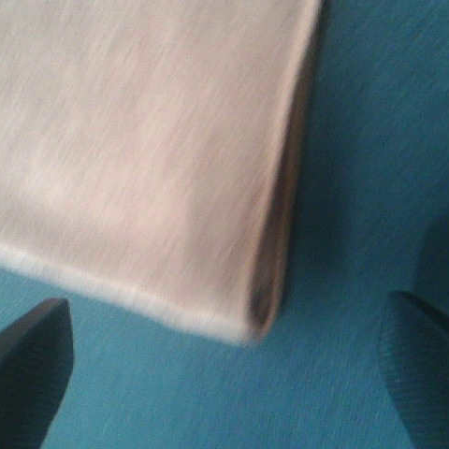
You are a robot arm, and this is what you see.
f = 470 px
Only counting the approach direction, the blue cloth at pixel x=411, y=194 is forward of the fingertip plane by 0.016 m.
To face the blue cloth head-on, the hand should translate 0.050 m to the right and 0.031 m up.
